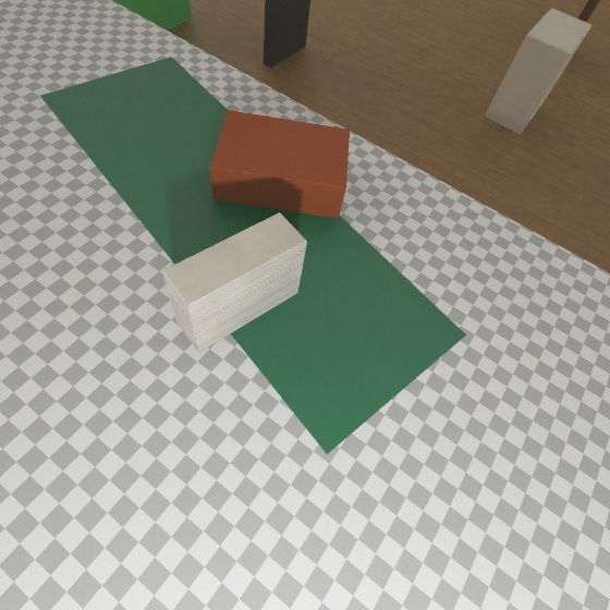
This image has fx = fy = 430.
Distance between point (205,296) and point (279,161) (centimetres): 25
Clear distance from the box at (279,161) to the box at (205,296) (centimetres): 10
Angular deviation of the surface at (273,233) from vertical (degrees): 90
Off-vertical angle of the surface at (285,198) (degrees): 0
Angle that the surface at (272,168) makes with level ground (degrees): 0
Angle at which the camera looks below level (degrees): 58
